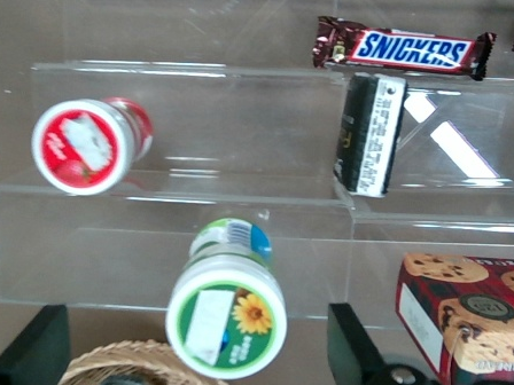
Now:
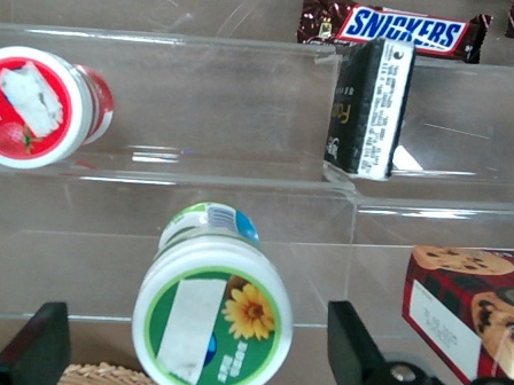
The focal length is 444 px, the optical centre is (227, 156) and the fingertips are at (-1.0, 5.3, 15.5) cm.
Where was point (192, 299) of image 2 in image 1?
[209, 304]
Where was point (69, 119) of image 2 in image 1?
[116, 157]
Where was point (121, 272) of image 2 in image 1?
[161, 272]
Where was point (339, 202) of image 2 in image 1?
[338, 216]
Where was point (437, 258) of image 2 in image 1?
[422, 265]
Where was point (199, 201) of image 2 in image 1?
[222, 215]
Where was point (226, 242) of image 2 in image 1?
[236, 260]
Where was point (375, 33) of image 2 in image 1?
[384, 54]
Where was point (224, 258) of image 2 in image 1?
[232, 275]
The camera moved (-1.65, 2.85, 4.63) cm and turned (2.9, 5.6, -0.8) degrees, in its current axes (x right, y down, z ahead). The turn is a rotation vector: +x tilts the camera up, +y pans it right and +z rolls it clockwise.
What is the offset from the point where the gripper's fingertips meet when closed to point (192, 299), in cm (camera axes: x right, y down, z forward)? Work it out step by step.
Match in image 1: (209, 304)
Lens distortion: small
With the camera's turn undone = (209, 304) rotated by (-2.9, -5.6, 0.8) degrees = (162, 330)
Disparity in y = 330 - 299 = 31 px
Pixels from centre = 330 - 156 = 174 px
Depth = (focal length · move down - pixels from centre · move ahead) / disparity = (444 · 2.85 - 174 · 4.63) / 31 = (1265.4 - 805.62) / 31 = 459.78 / 31 = 14.8 cm
Right of the camera = (x - centre x) · depth / focal length = (192 - 227) · 14.8 / 444 = -1.2 cm
Down from the camera = (y - centre y) · depth / focal length = (299 - 156) · 14.8 / 444 = 4.8 cm
From the fingertips = (right, down, depth) - fingertips = (-1.2, 4.8, 14.8) - (-1.0, 5.3, 15.5) = (-0.2, -0.5, -0.7) cm
Between the fingers? yes
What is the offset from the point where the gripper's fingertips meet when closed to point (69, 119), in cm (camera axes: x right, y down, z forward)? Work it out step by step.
Match in image 1: (116, 157)
Lens distortion: small
With the camera's turn undone = (116, 157) rotated by (-2.9, -5.6, 0.8) degrees = (68, 178)
Disparity in y = 178 - 119 = 59 px
Pixels from centre = 178 - 156 = 22 px
Depth = (focal length · move down - pixels from centre · move ahead) / disparity = (444 · 2.85 - 22 · 4.63) / 59 = (1265.4 - 101.86) / 59 = 1163.54 / 59 = 19.7 cm
Right of the camera = (x - centre x) · depth / focal length = (69 - 227) · 19.7 / 444 = -7.0 cm
Down from the camera = (y - centre y) · depth / focal length = (119 - 156) · 19.7 / 444 = -1.6 cm
From the fingertips = (right, down, depth) - fingertips = (-7.0, -1.6, 19.7) - (-1.0, 5.3, 15.5) = (-6.0, -6.9, 4.2) cm
Between the fingers? no
